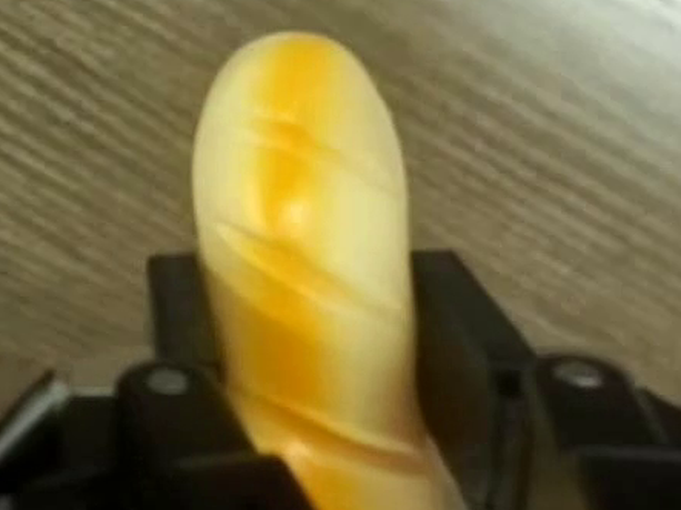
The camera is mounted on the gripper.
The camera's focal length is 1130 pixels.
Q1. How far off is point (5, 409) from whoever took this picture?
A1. 116 millimetres or so.

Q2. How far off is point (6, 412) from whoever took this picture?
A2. 116 millimetres or so.

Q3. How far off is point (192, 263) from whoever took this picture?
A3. 169 millimetres or so.

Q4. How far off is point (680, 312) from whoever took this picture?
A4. 255 millimetres or so.

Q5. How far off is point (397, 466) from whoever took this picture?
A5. 156 millimetres or so.

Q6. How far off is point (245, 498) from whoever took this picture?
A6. 102 millimetres or so.

